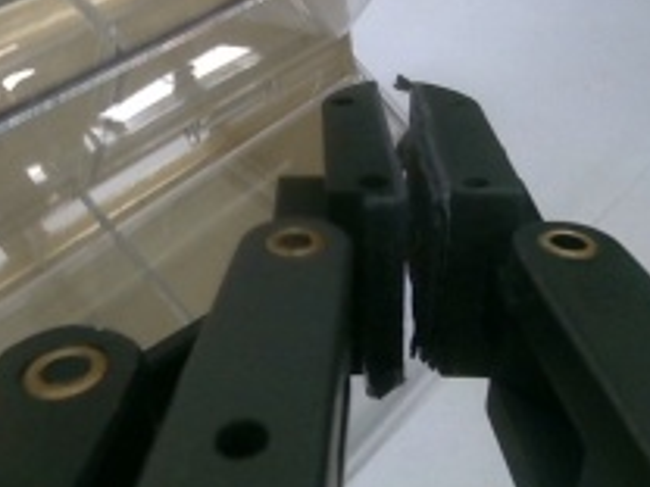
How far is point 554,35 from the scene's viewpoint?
1.709ft

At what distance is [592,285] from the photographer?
0.071 metres

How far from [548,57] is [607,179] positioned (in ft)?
0.421

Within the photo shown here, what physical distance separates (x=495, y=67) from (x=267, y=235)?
1.464ft

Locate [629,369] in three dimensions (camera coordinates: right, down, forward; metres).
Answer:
(0.027, 0.011, 0.060)

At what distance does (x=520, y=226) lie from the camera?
0.087 m

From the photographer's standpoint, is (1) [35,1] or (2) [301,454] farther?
(1) [35,1]

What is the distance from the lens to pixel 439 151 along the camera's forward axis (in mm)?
96

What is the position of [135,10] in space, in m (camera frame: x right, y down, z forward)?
(-0.082, -0.101, 0.292)

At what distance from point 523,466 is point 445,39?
0.469 metres

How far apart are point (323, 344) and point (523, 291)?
0.99 inches

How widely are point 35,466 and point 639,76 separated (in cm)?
52.9

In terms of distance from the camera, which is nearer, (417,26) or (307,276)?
(307,276)

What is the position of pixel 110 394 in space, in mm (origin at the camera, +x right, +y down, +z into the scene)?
(-19, 13, 62)

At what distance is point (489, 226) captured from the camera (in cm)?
8.7

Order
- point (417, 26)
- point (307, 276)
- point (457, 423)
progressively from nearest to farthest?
point (307, 276)
point (457, 423)
point (417, 26)

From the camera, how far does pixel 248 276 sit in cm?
7.5

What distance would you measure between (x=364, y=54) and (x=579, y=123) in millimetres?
159

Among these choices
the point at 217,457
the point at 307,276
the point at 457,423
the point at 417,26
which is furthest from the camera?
the point at 417,26

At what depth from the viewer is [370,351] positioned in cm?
9.3

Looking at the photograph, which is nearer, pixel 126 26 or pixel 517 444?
pixel 517 444

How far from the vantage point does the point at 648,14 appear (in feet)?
1.804

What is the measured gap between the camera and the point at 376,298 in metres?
0.091
